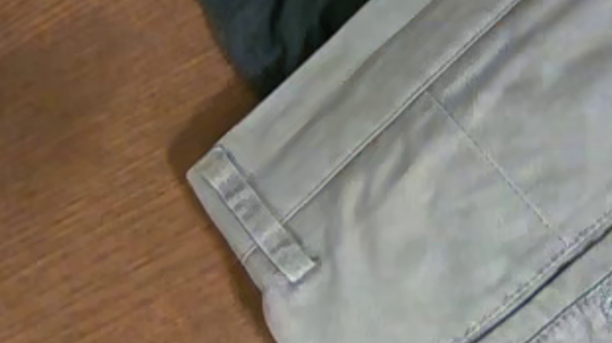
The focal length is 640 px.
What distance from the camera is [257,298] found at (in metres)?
0.23

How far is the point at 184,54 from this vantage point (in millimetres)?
234

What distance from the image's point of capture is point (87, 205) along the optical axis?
229 mm

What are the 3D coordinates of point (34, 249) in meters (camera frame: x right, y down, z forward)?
(-0.098, 0.028, 0.227)

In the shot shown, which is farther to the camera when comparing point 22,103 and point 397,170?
point 22,103

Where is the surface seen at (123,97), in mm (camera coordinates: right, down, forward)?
(-66, -27, 233)

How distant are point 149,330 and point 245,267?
0.152 feet

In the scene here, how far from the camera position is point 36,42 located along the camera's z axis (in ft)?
0.76

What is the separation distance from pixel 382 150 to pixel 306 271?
0.152ft

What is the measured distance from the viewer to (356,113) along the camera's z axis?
212mm

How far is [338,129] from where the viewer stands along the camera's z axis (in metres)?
0.21

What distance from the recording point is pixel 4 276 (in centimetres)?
22.6

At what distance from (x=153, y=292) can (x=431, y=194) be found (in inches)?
4.10

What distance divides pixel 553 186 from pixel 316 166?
75 mm

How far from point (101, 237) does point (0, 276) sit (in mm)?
39

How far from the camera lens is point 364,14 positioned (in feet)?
0.71

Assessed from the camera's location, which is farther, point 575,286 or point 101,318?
point 101,318

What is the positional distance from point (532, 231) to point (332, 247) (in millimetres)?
64

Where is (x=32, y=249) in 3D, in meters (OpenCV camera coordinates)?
(-0.099, 0.028, 0.227)

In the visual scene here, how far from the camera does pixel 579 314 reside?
20.4cm

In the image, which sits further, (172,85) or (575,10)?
(172,85)
